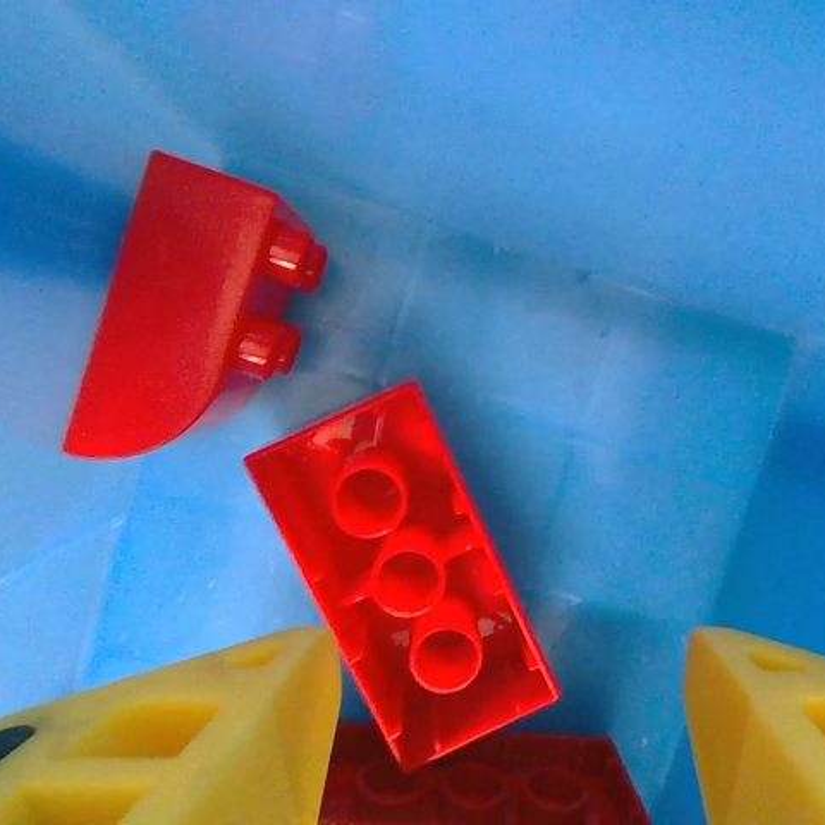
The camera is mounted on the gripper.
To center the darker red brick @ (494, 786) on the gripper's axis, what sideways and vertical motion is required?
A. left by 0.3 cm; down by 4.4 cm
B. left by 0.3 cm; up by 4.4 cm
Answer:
A
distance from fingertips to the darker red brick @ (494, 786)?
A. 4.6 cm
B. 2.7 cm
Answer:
A
